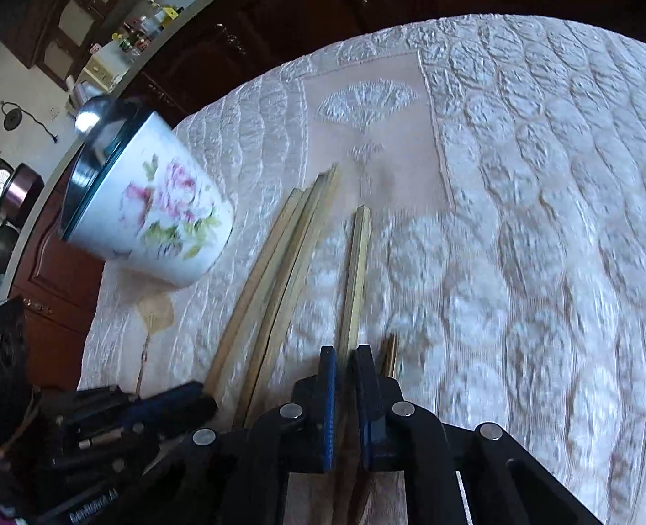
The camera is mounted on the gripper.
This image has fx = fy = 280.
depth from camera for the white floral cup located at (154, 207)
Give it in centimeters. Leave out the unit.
15.6
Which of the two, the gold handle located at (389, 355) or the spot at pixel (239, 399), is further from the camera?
spot at pixel (239, 399)
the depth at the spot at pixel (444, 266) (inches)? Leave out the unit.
4.8
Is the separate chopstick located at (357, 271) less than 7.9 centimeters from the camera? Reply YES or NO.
NO
